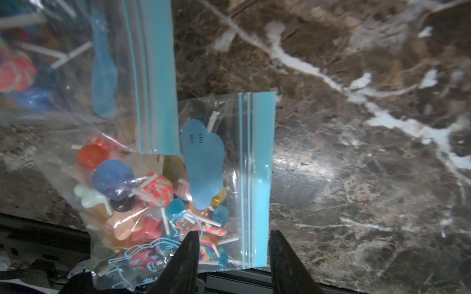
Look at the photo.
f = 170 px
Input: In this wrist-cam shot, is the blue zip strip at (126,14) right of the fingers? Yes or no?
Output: No.
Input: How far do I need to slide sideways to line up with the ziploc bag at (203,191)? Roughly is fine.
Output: Left 21mm.
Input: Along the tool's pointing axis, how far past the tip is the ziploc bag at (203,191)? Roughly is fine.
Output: 28mm.
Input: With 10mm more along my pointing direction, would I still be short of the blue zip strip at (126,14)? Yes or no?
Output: Yes.
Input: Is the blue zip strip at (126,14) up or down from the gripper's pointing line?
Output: Up.
